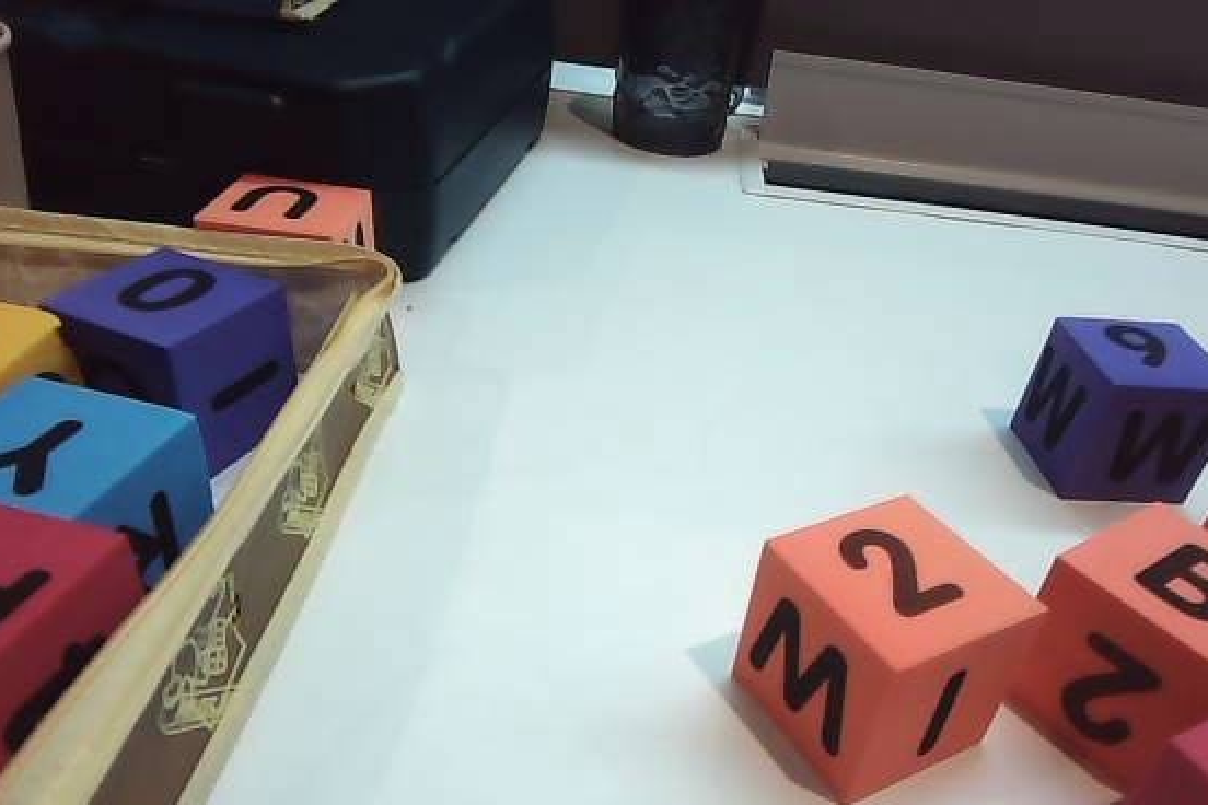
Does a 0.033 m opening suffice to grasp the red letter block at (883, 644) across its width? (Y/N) N
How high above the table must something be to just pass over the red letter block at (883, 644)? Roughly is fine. It reaches 0.05 m.
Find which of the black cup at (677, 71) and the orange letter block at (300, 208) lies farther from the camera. Looks like the black cup.
